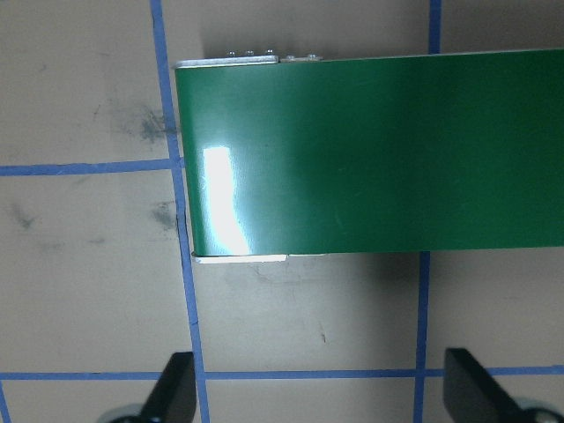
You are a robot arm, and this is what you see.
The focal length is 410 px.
(1) So how far away from us is the surface at (x=412, y=355) in this picture?
Solution: ~43.7 centimetres.
(2) Of the two, the surface at (x=154, y=25) and the surface at (x=315, y=85), which one is farther back?
Solution: The surface at (x=154, y=25).
(3) Which is the more faraway one, the surface at (x=458, y=285) or the surface at (x=230, y=147)?
Solution: The surface at (x=458, y=285).
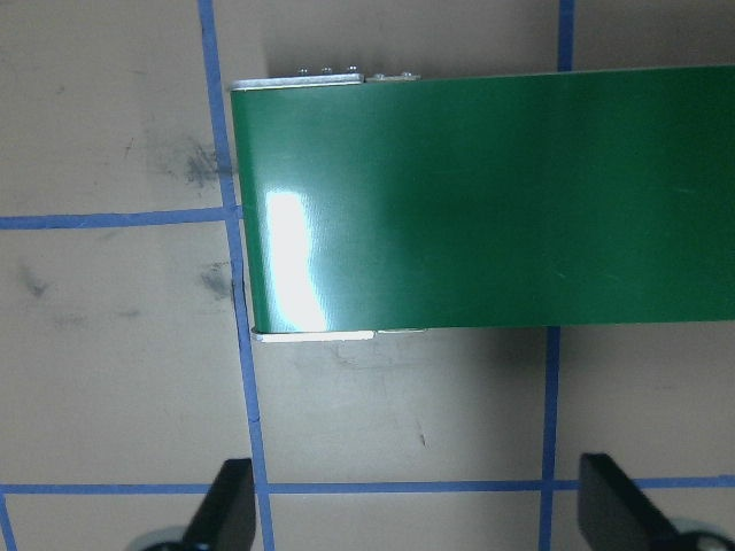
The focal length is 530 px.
(4) So how far away from us is the surface at (x=311, y=332) in this picture?
Solution: ~34.7 centimetres.
(5) Of the two, the surface at (x=633, y=82) and the surface at (x=473, y=336), which one is farther back?
Solution: The surface at (x=473, y=336).
(6) Which is the more faraway one, the surface at (x=131, y=459) or the surface at (x=604, y=315)?
Solution: The surface at (x=131, y=459).
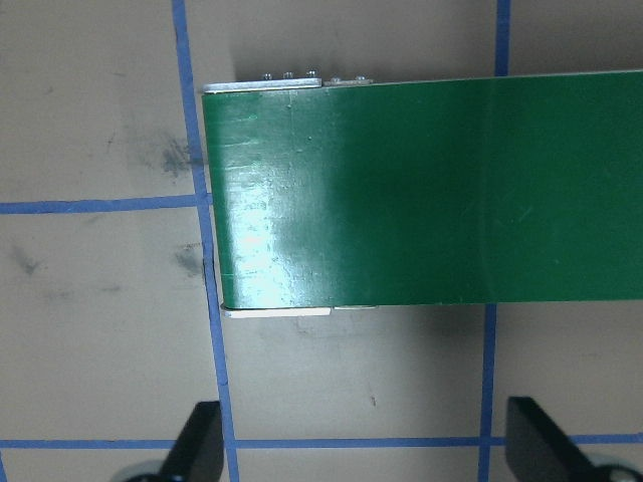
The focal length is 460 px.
(7) So how far away from us is the surface at (x=423, y=282) in this picture?
Solution: ~33.0 centimetres.
(8) Which is the more faraway one, the surface at (x=13, y=73) or the surface at (x=37, y=418)?
Solution: The surface at (x=37, y=418).
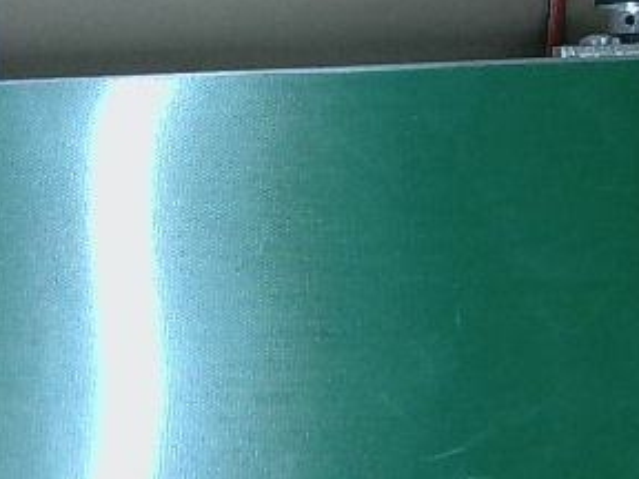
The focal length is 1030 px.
(9) So how far away from us is the surface at (x=65, y=69) in this picture?
Solution: ~36.5 centimetres.
